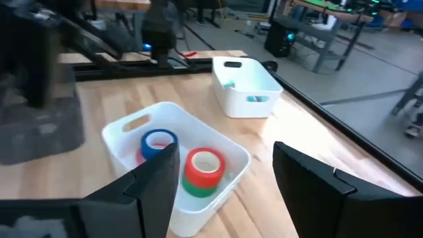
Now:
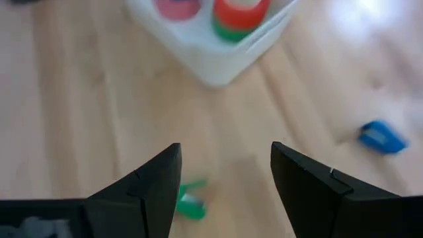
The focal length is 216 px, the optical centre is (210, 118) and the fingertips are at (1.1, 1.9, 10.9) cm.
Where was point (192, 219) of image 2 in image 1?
out of view
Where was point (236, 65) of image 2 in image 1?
[203, 219]
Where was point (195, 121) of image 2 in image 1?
out of view
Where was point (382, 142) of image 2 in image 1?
out of view
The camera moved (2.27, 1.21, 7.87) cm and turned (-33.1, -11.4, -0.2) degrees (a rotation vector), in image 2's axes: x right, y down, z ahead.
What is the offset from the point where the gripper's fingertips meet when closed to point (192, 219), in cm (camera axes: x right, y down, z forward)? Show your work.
Same point in image 1: out of view, so can't triangulate
Depth ≈ 19.7 cm
Right of the camera = (x - centre x) · depth / focal length = (192 - 210) · 19.7 / 216 = -1.6 cm
Down from the camera = (y - centre y) · depth / focal length = (219 - 118) · 19.7 / 216 = 9.2 cm
From the fingertips = (right, down, depth) - fingertips = (-1.6, 9.2, 19.7) - (1.1, 1.9, 10.9) = (-2.7, 7.3, 8.8) cm
Between the fingers? no
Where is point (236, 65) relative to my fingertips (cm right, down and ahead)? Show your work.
Same point in image 1: (203, 219)
Lens distortion: small
Corrected for the turn = (203, 219) rotated by (33.1, 11.4, 0.2) degrees = (246, 88)
Disparity in y = 88 - 65 = 23 px
Pixels from centre = 88 - 118 = -30 px
Depth = (focal length · move down - pixels from centre · move ahead) / disparity = (216 · 1.21 - (-30) · 7.87) / 23 = (261.36 - (-236.1)) / 23 = 497.46 / 23 = 21.6 cm
Right of the camera = (x - centre x) · depth / focal length = (236 - 210) · 21.6 / 216 = 2.6 cm
Down from the camera = (y - centre y) · depth / focal length = (65 - 118) · 21.6 / 216 = -5.3 cm
From the fingertips = (right, down, depth) - fingertips = (2.6, -5.3, 21.6) - (1.1, 1.9, 10.9) = (1.5, -7.2, 10.7) cm
Between the fingers? no
